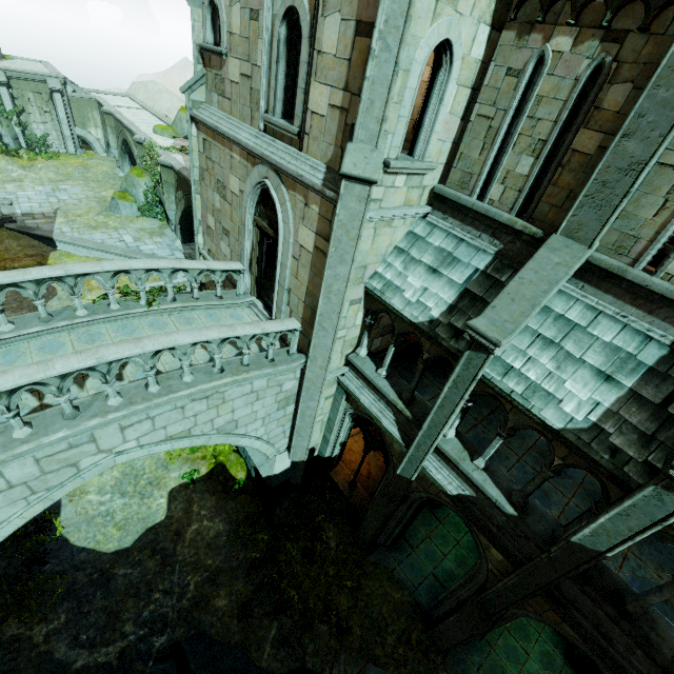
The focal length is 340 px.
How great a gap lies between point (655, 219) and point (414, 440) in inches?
243

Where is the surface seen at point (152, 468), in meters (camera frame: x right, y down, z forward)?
(-6.74, 4.78, 12.29)

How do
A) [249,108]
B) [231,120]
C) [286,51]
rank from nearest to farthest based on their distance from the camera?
1. [286,51]
2. [249,108]
3. [231,120]

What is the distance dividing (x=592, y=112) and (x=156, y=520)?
15103 mm

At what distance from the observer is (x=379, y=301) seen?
841 centimetres

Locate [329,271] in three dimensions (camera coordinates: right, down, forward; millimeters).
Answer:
(-166, -1387, 7102)

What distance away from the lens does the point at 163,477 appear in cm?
1214

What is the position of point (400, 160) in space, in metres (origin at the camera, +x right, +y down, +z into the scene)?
(1.24, -3.43, 6.55)

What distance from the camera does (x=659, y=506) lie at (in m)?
4.80

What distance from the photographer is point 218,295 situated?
33.4 feet

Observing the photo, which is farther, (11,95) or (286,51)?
(11,95)

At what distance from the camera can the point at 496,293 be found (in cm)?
677

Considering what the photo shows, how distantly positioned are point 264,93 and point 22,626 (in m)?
14.2

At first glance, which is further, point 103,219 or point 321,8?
point 103,219

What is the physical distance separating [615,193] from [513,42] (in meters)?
3.27

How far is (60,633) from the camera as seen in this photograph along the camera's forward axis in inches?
335

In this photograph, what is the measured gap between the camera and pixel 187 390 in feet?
22.9

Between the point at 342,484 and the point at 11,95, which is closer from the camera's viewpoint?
the point at 342,484

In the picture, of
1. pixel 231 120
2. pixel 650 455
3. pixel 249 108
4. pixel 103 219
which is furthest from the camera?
pixel 103 219

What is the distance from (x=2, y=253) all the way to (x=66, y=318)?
18422mm

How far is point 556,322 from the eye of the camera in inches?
241

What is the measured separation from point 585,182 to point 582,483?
25.1 ft

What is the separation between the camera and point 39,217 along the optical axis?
22062mm
